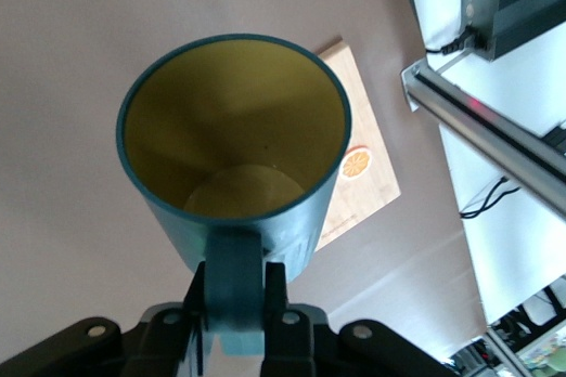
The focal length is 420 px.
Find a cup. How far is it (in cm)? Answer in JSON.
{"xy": [233, 128], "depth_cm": 20.7}
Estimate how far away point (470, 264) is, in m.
1.058
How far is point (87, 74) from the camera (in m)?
0.410
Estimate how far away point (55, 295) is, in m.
0.560
